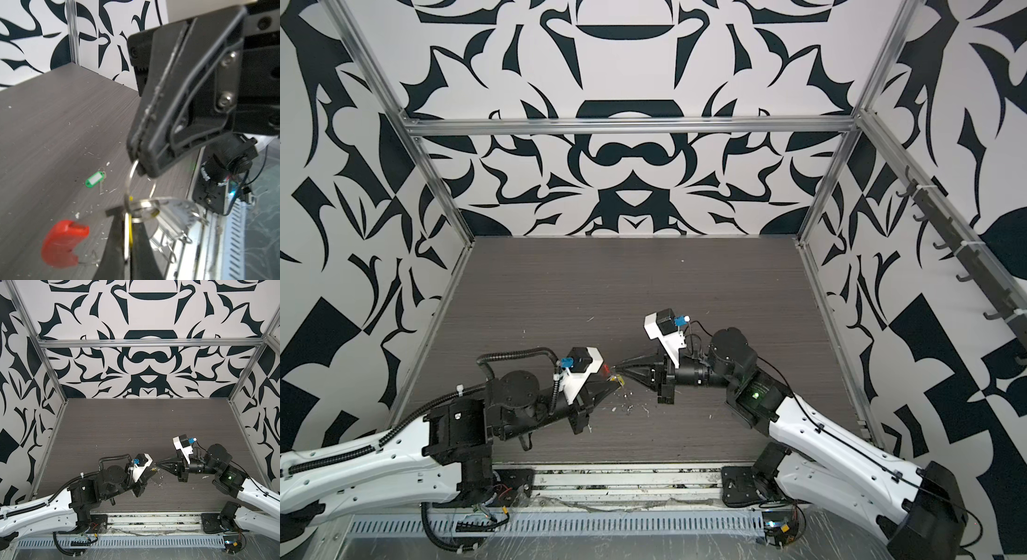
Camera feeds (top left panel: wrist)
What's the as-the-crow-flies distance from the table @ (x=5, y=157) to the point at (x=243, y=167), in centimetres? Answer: 55.6 centimeters
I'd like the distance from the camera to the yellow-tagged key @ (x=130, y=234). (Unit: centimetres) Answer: 7.7 centimeters
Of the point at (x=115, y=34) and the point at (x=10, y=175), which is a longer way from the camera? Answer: the point at (x=115, y=34)
